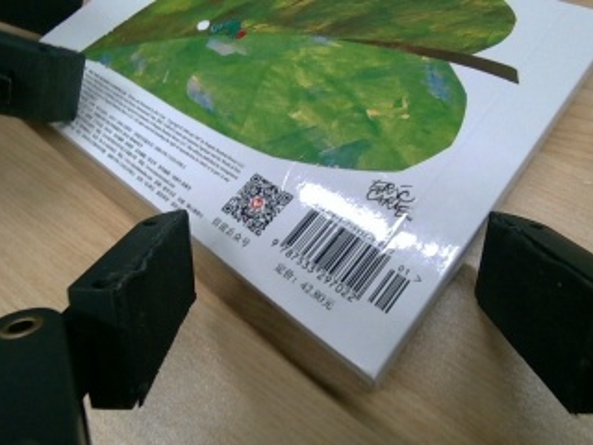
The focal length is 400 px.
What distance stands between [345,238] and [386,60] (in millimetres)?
57

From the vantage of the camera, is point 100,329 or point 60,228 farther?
point 60,228

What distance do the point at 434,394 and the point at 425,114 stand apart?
0.068 metres

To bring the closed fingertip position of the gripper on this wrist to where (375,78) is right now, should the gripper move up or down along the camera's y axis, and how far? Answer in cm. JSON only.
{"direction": "up", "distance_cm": 4.6}

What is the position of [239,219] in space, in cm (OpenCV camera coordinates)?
(-1.4, -0.1, 9.9)

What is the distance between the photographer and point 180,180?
4.28 inches

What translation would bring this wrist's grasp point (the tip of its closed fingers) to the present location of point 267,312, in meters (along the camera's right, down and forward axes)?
(-0.018, 0.018, -0.004)

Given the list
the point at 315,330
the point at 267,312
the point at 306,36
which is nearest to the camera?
the point at 315,330

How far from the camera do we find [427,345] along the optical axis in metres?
0.098

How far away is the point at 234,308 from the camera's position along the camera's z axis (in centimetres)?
11.0

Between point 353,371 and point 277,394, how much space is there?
1.9 cm

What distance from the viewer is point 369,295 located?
0.085 m

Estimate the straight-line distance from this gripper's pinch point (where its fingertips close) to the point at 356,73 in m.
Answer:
0.049

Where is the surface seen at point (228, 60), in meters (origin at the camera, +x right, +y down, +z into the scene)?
(-0.022, -0.053, 0.132)

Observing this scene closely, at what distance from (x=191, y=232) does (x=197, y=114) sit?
40 millimetres

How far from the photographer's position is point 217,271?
0.379ft

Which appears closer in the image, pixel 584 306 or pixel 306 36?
pixel 584 306

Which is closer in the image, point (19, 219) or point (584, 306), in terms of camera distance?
point (584, 306)

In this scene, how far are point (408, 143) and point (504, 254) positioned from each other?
0.036 metres

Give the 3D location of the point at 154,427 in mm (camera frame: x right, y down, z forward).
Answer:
(-35, 50, 99)

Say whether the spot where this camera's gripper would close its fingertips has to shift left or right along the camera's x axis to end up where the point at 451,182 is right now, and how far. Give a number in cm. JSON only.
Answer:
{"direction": "right", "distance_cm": 2.6}

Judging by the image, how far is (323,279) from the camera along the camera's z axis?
8.9 cm

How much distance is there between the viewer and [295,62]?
0.123 m

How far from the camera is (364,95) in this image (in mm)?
109

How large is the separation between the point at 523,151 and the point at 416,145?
25mm

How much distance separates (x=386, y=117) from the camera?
104 millimetres

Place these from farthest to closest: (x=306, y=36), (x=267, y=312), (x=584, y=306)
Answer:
(x=306, y=36), (x=267, y=312), (x=584, y=306)
